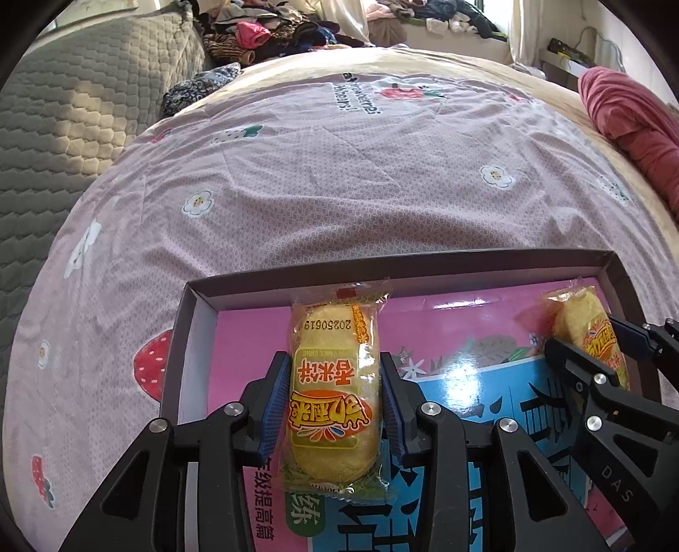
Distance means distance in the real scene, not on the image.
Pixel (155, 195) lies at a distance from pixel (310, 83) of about 359 millimeters.
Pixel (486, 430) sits 67 millimeters from the camera.
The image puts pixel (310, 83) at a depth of 385 millimeters.
